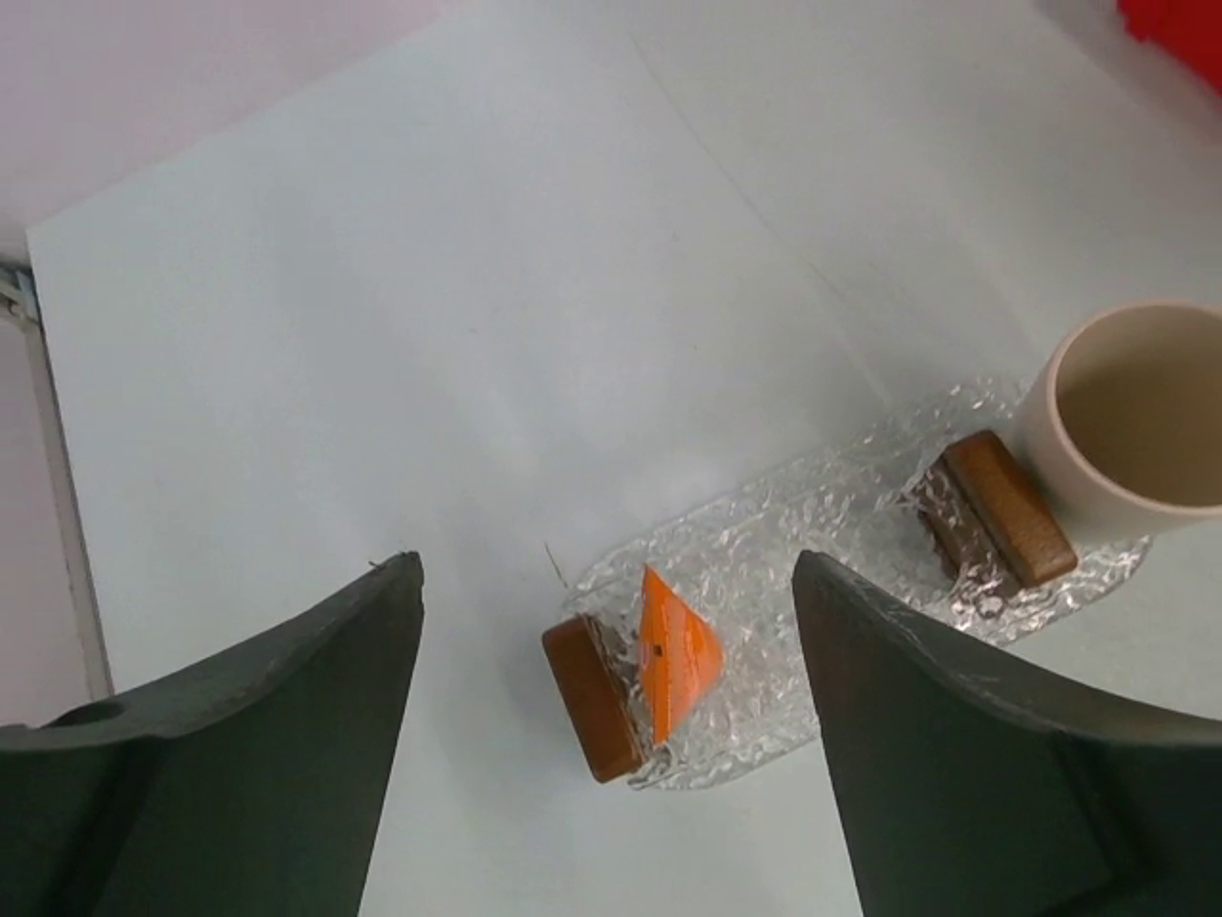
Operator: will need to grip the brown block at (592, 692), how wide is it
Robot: 21 mm
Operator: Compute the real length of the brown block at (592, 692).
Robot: 59 mm
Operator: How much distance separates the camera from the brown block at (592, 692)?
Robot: 273 mm
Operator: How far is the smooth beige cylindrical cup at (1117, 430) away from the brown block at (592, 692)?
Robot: 246 mm
